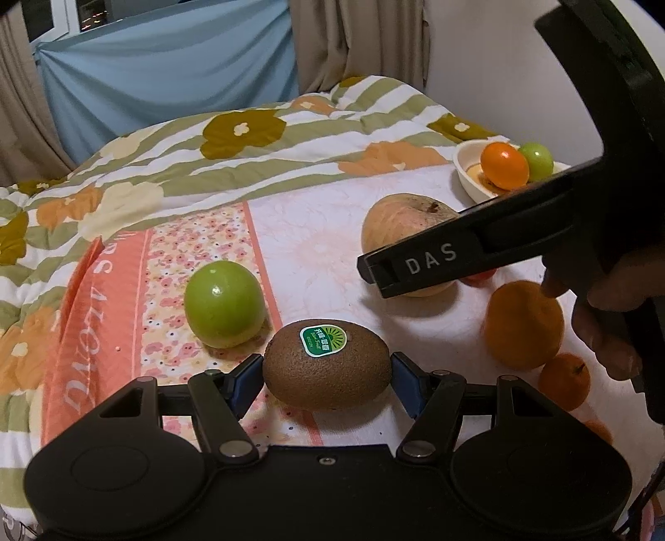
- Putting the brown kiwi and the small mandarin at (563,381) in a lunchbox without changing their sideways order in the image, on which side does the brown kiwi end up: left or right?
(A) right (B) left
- (B)
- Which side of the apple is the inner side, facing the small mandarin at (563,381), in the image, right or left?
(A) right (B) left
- (A)
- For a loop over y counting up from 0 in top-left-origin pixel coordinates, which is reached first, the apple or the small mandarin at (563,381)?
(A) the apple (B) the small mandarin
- (A)
